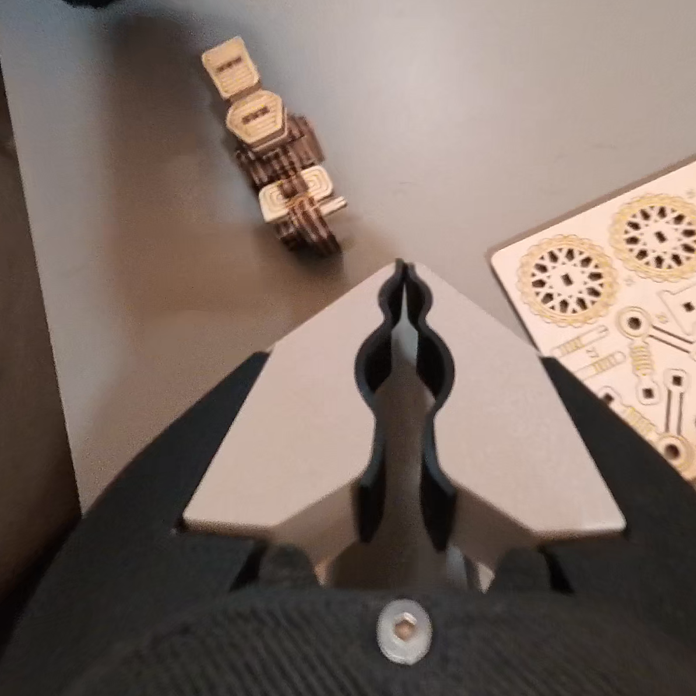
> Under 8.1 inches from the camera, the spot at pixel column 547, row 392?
yes
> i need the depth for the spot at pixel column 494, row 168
6.7 inches
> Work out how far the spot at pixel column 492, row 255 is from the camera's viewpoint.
6.4 inches
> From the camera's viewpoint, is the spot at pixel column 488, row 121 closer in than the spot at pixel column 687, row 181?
no
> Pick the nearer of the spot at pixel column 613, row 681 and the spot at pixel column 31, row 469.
the spot at pixel column 613, row 681
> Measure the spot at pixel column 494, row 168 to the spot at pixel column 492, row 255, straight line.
1.5 inches
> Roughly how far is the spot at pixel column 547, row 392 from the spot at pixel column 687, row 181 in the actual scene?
5.0 inches
